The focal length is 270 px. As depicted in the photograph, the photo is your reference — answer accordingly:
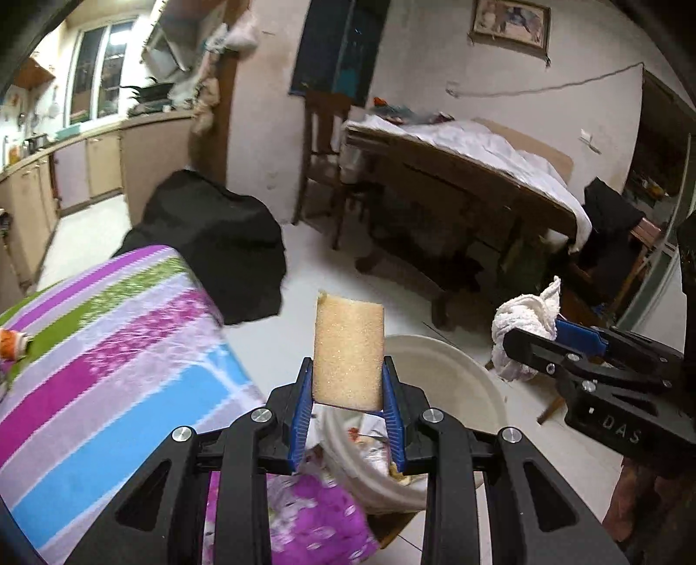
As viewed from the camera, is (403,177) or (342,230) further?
(342,230)

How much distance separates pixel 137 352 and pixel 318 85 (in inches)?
70.79

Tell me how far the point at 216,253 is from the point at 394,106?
159.9 cm

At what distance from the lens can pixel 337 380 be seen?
10.5 centimetres

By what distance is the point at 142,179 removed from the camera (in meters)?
1.080

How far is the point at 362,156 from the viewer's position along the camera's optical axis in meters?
0.978

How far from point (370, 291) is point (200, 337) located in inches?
41.59

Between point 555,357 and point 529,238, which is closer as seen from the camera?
point 555,357

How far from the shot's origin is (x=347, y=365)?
10.8 centimetres

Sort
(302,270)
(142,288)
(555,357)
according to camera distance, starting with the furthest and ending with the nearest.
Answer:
(302,270)
(142,288)
(555,357)

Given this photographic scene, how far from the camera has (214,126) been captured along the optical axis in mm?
1084

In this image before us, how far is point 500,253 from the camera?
5.006ft

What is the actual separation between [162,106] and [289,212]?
1329mm

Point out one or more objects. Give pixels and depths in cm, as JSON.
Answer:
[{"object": "tan sponge", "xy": [348, 352], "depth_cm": 11.0}]

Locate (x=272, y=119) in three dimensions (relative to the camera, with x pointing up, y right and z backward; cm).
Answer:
(100.5, -41.9, -123.1)

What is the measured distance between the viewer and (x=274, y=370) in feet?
2.813

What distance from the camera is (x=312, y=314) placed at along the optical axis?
3.636ft

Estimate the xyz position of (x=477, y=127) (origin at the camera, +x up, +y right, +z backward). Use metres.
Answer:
(1.016, 0.783, -1.229)
